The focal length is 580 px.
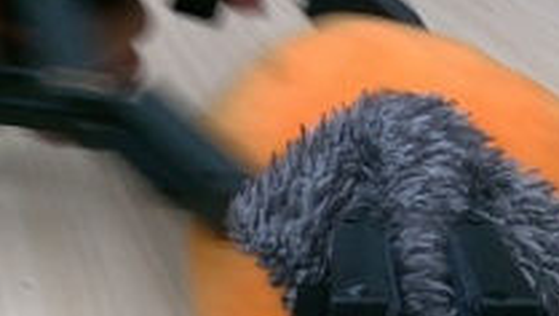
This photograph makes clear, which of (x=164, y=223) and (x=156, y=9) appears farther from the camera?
(x=156, y=9)

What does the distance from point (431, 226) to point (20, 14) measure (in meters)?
0.11

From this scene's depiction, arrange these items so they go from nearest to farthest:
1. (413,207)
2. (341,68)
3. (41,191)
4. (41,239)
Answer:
(413,207), (341,68), (41,239), (41,191)

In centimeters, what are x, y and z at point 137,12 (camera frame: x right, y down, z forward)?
(-4.5, -4.7, 20.2)

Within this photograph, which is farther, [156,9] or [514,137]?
[156,9]

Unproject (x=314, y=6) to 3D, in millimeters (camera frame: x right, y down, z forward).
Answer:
(11, -45, 177)

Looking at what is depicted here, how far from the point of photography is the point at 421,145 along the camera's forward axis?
10.3 centimetres

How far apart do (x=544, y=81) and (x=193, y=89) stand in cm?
19.8

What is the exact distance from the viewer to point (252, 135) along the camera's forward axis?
0.14 metres

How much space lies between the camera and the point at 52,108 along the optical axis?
0.439 ft

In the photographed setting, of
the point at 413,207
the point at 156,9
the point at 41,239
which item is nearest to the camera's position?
the point at 413,207

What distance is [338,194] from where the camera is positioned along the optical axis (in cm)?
10.1

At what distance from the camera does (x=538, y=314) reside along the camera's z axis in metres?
0.07

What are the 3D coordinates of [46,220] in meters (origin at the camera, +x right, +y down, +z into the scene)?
(-0.101, 0.028, 0.268)

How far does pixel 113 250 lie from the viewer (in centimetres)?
25.2

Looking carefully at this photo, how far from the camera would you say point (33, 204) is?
27.6 centimetres

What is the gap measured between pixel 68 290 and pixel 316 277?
17.2 centimetres

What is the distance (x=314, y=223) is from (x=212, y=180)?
1.30 inches

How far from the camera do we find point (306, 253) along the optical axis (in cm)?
9.7

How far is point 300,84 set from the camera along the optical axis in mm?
147

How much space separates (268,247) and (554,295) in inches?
1.90

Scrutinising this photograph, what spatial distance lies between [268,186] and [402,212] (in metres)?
0.03

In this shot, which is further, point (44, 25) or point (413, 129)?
point (44, 25)
